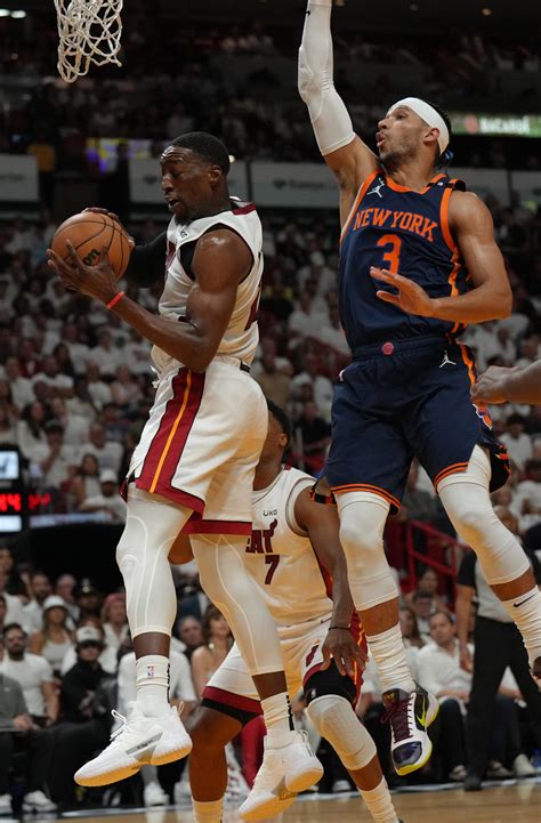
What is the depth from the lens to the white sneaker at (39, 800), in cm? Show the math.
Edges: (22, 805), (55, 805)
True size across the line of sight ≈ 26.4 cm
Size in the image = 55 - 22 = 33 px
Focal length ≈ 1370 px
Distance = focal length * true size / size in the image = 1370 * 26.4 / 33 = 1096.0 cm
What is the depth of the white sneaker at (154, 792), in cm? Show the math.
Edges: (154, 781), (154, 807)
True size across the line of sight ≈ 21.1 cm
Size in the image = 807 - 781 = 26 px
Distance = focal length * true size / size in the image = 1370 * 21.1 / 26 = 1111.8 cm
